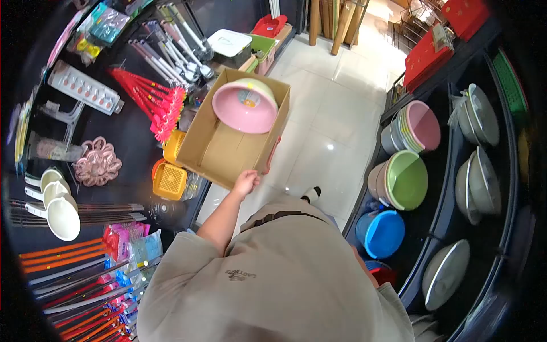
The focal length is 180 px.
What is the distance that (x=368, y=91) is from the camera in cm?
162.2

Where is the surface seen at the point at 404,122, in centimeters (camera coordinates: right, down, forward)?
(87.7, -34.2, 91.3)

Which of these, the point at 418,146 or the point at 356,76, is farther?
the point at 356,76

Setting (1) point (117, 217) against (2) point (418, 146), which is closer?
(1) point (117, 217)

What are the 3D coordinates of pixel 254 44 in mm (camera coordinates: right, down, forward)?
(-196, -1275, 1394)

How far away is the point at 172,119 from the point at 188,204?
27.79 inches

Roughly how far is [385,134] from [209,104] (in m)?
1.417

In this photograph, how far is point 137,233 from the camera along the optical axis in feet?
2.770

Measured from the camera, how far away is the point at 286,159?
4.966 ft

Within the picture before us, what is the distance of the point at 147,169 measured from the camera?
3.698ft

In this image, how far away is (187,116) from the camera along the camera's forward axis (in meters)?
1.216

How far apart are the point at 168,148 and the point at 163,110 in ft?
1.227

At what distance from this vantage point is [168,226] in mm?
1122

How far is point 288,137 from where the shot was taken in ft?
5.092

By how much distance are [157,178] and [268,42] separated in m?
1.486

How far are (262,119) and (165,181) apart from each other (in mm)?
822

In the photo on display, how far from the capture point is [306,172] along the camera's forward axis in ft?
4.859

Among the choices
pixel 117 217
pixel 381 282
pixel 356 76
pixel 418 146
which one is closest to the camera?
pixel 117 217

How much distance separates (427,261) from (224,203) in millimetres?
886

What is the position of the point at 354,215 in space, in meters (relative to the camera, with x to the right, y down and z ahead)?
(0.670, 0.356, 1.323)

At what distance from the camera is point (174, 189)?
3.772 ft

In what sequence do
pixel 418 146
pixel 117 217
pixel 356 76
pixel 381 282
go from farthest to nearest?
pixel 356 76
pixel 381 282
pixel 418 146
pixel 117 217
